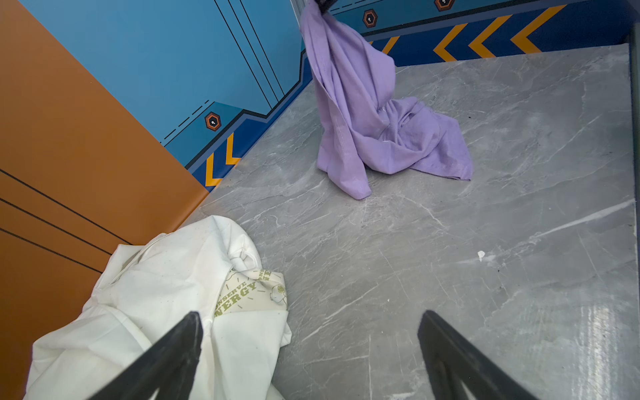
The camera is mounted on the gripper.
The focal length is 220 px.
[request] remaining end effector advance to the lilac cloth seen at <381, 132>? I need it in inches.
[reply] Something like 14 inches.
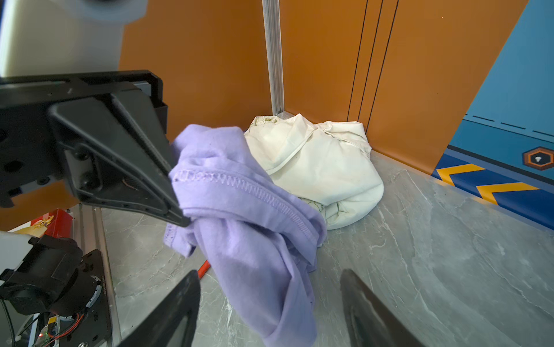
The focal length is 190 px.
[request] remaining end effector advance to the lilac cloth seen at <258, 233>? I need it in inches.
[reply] Something like 1 inch.
